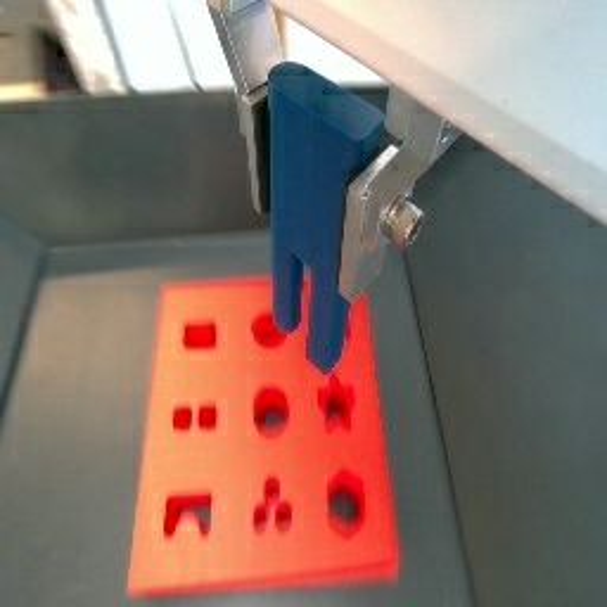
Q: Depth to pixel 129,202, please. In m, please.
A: 0.478 metres
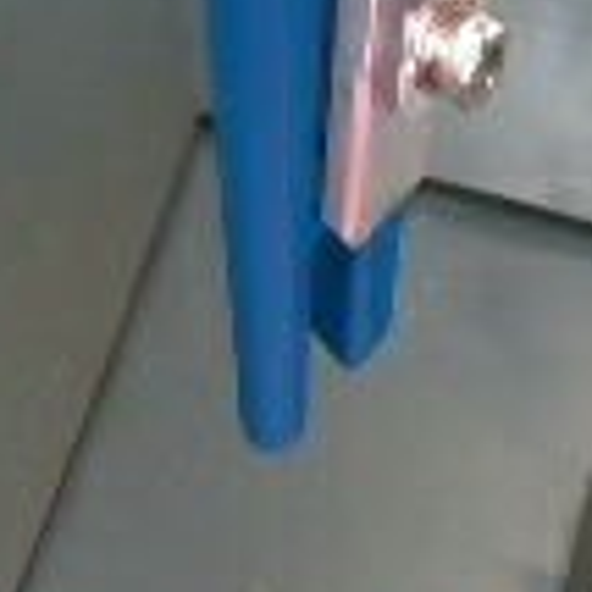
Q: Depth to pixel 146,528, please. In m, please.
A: 0.356 metres
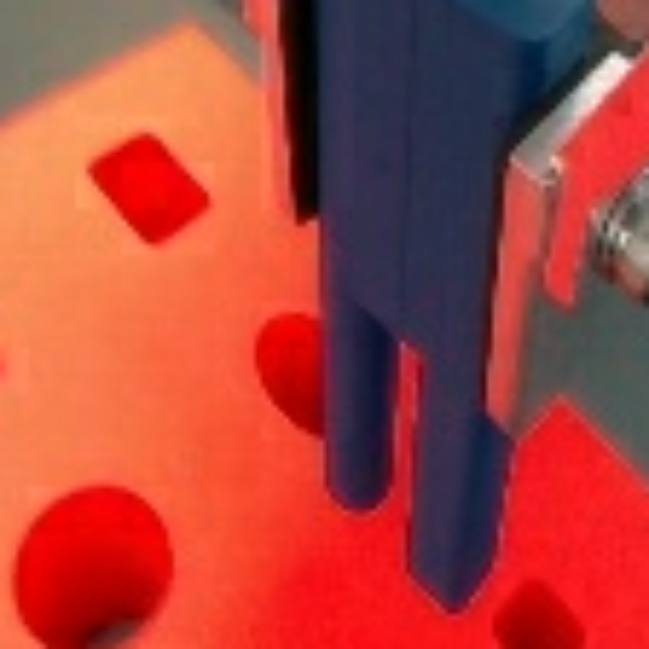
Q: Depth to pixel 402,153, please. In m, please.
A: 0.129 metres
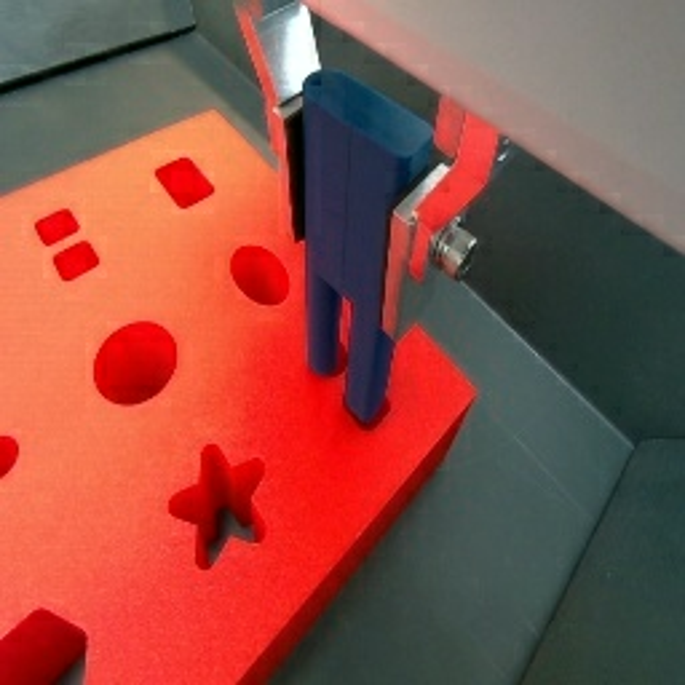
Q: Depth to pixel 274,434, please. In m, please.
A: 0.177 metres
